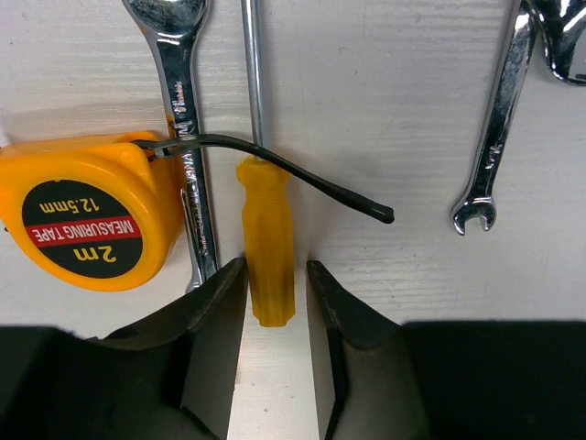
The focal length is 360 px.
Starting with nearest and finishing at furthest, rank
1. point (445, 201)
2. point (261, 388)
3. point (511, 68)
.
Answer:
point (511, 68) < point (445, 201) < point (261, 388)

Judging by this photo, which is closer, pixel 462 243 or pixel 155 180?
pixel 155 180

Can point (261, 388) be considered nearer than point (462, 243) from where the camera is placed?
No

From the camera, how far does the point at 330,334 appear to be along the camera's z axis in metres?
0.072

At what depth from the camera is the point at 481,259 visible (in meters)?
0.145

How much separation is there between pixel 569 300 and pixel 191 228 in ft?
0.542

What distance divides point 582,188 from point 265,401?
18.0 centimetres

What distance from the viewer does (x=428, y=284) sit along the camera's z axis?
6.02 inches

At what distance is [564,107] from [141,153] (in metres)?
0.133

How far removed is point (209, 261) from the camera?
0.146m

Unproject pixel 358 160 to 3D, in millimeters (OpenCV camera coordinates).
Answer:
(24, -23, 124)

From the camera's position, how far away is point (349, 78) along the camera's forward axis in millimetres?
110

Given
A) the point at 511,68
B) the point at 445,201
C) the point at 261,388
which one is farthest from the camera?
the point at 261,388

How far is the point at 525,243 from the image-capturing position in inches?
5.54

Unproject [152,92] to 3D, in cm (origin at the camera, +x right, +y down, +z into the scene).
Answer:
(-4.4, -4.3, 11.3)

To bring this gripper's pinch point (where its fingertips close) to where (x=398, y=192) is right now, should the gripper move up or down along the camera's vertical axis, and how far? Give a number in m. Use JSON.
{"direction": "up", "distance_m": 0.029}

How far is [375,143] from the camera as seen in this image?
0.121 m

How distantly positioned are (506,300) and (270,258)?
0.353ft

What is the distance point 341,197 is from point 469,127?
0.048 m

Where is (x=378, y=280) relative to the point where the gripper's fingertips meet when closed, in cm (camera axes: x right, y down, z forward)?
(4.4, 0.6, 0.3)

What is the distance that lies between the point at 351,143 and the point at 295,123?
20mm

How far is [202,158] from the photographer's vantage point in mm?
123

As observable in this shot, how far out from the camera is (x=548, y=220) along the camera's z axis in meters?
0.135

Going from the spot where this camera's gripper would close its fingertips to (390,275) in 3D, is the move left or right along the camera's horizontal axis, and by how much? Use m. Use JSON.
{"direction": "right", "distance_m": 0.048}

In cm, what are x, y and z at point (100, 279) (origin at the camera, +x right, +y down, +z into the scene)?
(-6.8, 1.9, 12.9)

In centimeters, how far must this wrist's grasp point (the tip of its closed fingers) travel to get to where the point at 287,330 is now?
3.9

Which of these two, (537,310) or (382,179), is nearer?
(382,179)
